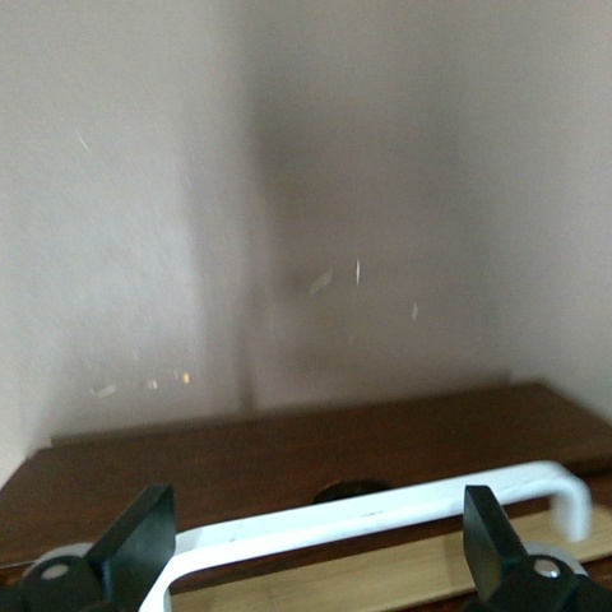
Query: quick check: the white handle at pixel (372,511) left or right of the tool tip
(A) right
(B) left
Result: (A) right
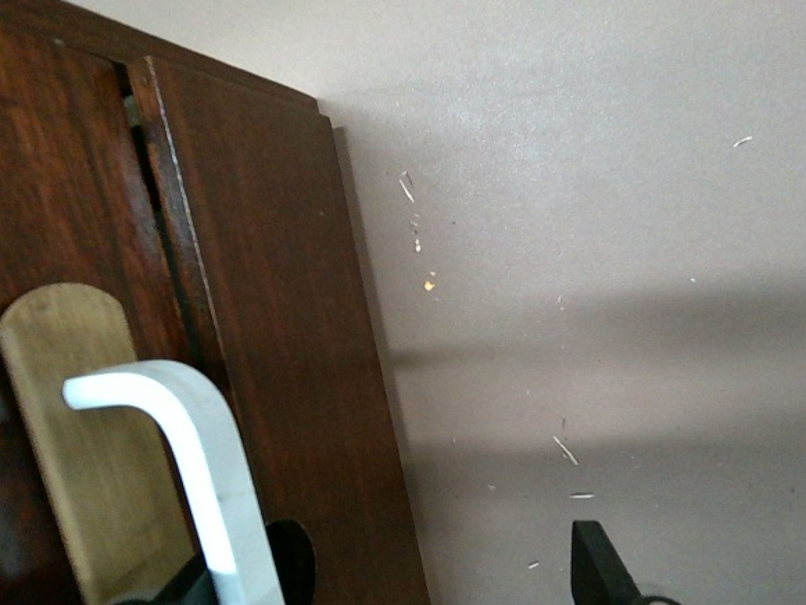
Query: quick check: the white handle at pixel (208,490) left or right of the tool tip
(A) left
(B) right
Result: (A) left
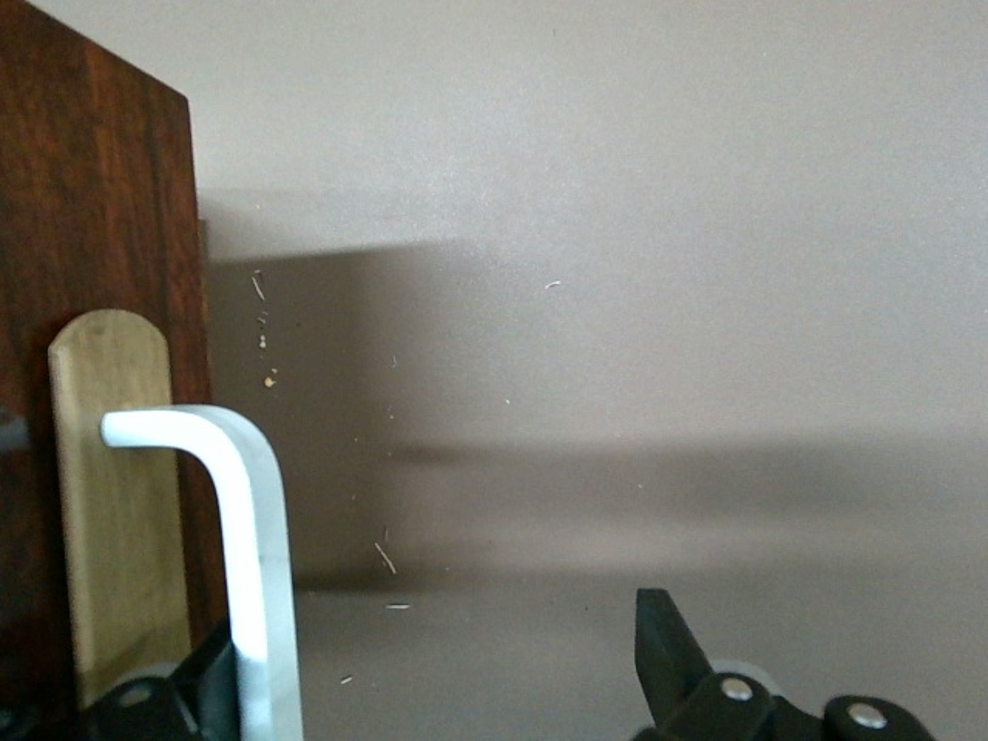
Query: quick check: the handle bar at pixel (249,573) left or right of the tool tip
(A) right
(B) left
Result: (B) left
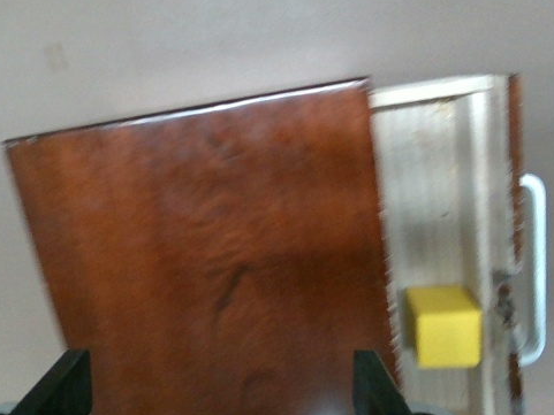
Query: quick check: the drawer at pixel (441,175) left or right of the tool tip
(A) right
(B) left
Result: (A) right
